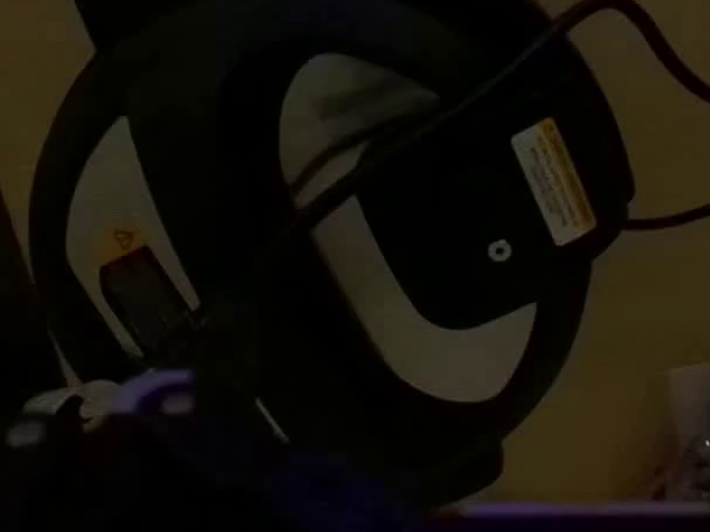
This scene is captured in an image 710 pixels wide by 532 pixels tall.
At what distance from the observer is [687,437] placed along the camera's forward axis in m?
0.671

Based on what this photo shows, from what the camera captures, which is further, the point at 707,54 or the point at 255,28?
the point at 707,54

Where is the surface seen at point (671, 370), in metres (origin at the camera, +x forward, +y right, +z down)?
(0.673, 0.244, 0.080)

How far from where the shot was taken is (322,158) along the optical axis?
0.356 m

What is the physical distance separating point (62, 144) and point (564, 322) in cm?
23.5

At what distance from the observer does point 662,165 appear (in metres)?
0.609

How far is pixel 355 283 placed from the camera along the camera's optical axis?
0.377m

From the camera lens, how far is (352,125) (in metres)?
0.351

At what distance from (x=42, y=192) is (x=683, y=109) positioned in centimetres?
42.8

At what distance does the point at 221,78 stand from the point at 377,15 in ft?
0.223

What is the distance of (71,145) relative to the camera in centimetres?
36.9

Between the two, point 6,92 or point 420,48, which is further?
point 6,92

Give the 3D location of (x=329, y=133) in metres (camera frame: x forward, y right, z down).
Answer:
(0.353, -0.011, -0.055)

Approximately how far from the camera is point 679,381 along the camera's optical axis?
67.0cm

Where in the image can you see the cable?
[689,84]

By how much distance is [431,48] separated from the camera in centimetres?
34.1

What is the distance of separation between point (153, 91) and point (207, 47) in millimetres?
28

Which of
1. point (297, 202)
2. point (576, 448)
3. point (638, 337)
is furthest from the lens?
point (576, 448)
